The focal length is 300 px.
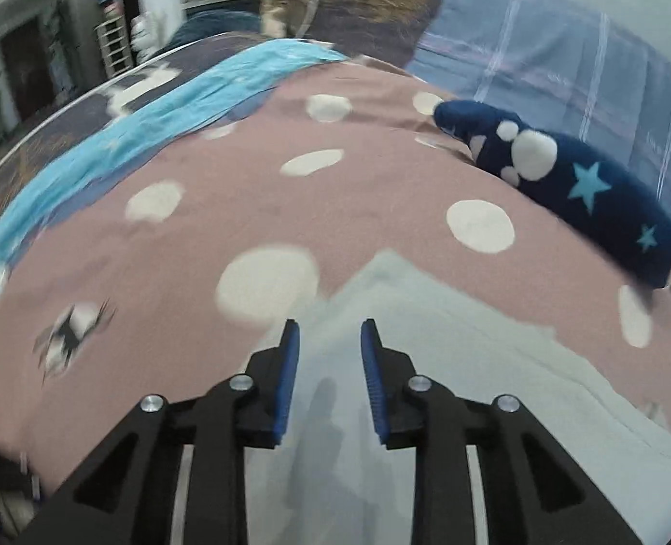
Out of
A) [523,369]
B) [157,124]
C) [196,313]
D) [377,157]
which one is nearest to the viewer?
[523,369]

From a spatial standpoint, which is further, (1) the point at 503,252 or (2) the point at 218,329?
(1) the point at 503,252

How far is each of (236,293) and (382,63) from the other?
57.3 centimetres

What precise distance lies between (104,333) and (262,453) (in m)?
0.15

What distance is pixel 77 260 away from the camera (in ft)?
0.72

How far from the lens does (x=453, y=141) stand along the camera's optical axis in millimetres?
400

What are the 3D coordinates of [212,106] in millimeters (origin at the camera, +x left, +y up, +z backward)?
(208, 277, -415)

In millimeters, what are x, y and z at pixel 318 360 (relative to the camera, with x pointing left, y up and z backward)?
(10, -51, -169)

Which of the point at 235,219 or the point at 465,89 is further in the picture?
the point at 465,89

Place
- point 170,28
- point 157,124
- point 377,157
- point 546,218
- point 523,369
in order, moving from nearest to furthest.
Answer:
point 523,369, point 546,218, point 377,157, point 157,124, point 170,28

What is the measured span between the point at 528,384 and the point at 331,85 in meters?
0.52

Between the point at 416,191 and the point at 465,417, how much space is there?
0.24m

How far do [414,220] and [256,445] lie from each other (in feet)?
0.72

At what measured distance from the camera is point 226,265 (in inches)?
8.59

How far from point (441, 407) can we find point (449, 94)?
622mm

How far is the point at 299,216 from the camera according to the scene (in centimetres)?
25.3

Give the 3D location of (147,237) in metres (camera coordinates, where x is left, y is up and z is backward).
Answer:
(0.183, 0.031, -0.248)

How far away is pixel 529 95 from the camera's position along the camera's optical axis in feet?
1.84

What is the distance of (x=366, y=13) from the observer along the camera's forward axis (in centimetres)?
71.6

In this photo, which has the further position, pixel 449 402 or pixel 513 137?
pixel 513 137

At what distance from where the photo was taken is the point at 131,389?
15.1 centimetres

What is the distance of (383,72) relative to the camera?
49.0 centimetres

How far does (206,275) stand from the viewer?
0.21 metres
